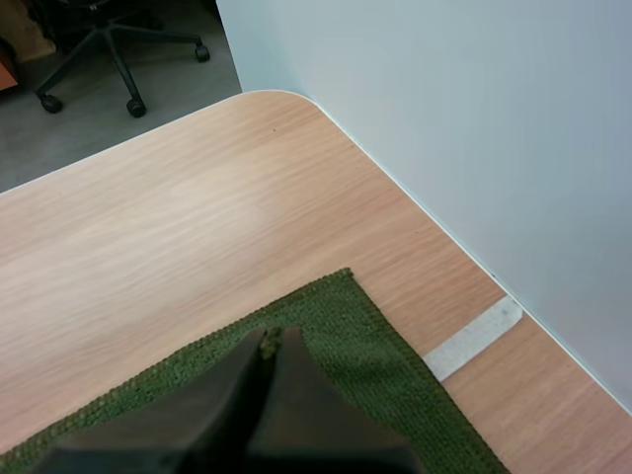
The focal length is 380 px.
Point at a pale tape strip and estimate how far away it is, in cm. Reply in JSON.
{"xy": [475, 339], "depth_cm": 16.4}
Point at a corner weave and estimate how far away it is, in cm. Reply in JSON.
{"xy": [345, 327], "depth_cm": 16.9}
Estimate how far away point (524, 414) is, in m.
0.148
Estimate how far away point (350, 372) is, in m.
0.159
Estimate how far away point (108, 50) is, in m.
1.680
